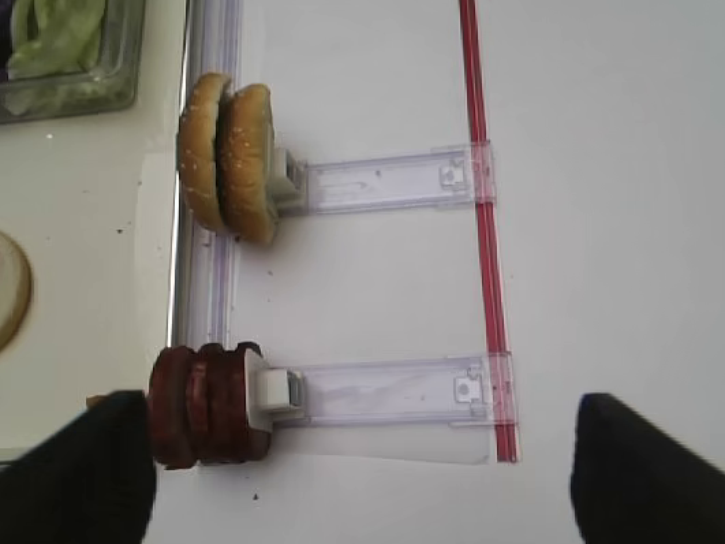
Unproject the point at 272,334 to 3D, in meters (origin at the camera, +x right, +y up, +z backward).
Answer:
(-0.054, -0.037, -0.396)

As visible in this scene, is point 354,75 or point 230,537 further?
point 354,75

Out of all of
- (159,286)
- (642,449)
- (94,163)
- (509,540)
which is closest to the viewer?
(642,449)

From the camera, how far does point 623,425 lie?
101 millimetres

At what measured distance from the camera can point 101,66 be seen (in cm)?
42.8

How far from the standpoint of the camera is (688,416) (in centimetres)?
34.8

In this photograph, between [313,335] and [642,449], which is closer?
[642,449]

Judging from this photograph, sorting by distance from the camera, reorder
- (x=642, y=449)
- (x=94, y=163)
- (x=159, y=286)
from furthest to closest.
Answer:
(x=94, y=163)
(x=159, y=286)
(x=642, y=449)

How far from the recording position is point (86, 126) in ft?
1.503

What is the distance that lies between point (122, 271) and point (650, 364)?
31.5cm

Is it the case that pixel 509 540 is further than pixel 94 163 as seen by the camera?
No

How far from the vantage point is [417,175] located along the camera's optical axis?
410mm

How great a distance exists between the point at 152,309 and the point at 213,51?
0.185m

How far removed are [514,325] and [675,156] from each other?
5.41 inches

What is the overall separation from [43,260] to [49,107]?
0.346 ft

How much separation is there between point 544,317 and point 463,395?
6.3 cm

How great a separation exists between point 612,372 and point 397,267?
0.430 feet

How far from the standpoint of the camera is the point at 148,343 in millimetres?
405

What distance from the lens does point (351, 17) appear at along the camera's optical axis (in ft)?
1.483

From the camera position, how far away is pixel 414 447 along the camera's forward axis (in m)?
0.366

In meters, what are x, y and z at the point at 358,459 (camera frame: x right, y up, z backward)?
(-0.002, -0.103, -0.369)

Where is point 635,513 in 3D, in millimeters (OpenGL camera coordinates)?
(39, -34, -96)

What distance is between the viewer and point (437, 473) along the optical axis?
14.19 inches
